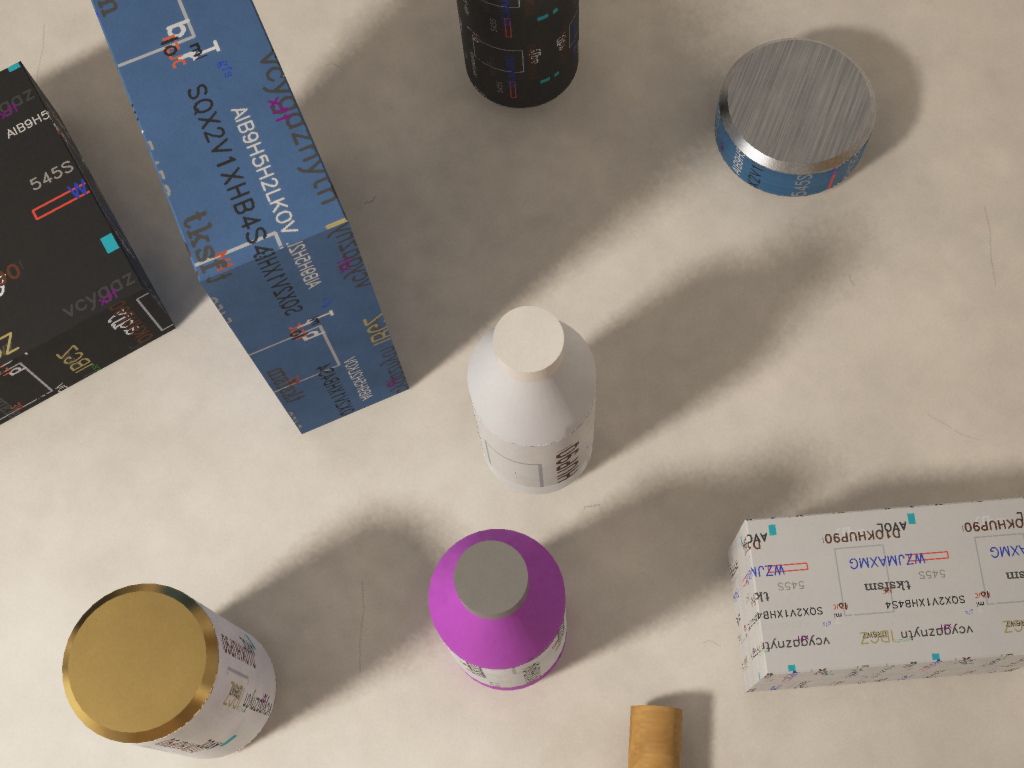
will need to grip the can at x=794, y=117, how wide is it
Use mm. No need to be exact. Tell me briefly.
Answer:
The breadth of the can at x=794, y=117 is about 82 mm.
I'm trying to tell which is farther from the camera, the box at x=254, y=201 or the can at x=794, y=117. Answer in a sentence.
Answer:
Between the box at x=254, y=201 and the can at x=794, y=117, the greater distance from the camera belongs to the can.
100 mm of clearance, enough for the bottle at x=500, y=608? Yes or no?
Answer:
Yes
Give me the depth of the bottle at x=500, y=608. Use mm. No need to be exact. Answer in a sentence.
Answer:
In camera coordinates, the bottle at x=500, y=608 has a depth of 527 mm.
